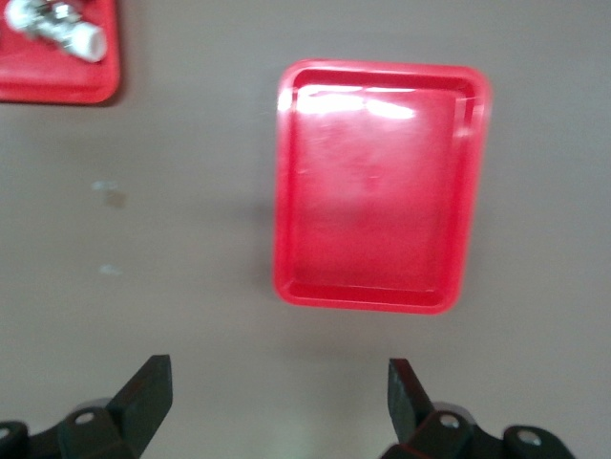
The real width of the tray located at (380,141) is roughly 10.5 in.
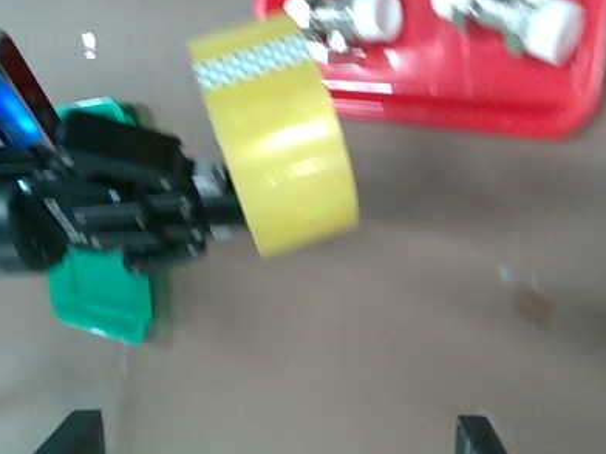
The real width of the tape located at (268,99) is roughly 1.9 in.
